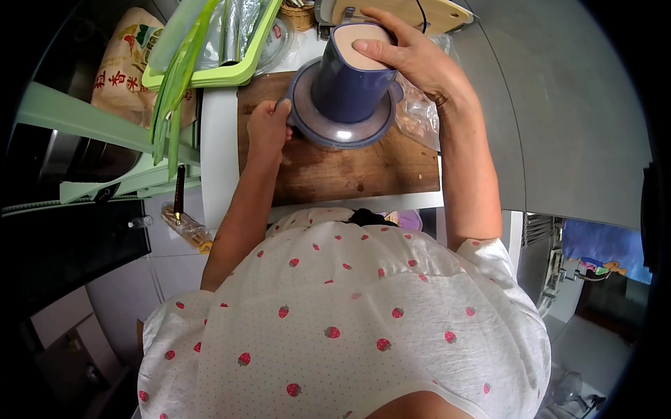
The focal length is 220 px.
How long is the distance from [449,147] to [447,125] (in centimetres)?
2.6

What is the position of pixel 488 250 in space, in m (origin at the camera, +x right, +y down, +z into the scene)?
(0.179, 0.037, 0.195)

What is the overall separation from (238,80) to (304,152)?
19.7cm

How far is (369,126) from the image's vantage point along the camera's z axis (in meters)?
0.31

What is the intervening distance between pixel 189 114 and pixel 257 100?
173 mm

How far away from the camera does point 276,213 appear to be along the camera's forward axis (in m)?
0.55

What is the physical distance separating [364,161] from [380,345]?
378mm

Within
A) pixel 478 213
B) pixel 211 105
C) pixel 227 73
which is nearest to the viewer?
pixel 478 213

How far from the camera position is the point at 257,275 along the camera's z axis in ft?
0.63

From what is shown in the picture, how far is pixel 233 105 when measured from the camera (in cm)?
38.5

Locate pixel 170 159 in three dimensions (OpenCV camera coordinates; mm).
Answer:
(-249, -91, 258)

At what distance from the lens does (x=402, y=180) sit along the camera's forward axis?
1.499 feet

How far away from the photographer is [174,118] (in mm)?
237

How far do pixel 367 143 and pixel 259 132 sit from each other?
16.2cm

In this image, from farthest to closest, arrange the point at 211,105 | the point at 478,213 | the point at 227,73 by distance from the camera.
the point at 211,105 > the point at 227,73 > the point at 478,213

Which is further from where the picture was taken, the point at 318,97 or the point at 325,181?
the point at 325,181

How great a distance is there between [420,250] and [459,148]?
11.8 cm

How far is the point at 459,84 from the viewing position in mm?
139

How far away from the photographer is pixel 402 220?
128.4 centimetres

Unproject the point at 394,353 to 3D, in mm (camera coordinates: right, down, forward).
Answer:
(40, 84, 111)

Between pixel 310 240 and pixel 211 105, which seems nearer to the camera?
pixel 310 240

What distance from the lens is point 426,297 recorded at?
15.8 cm
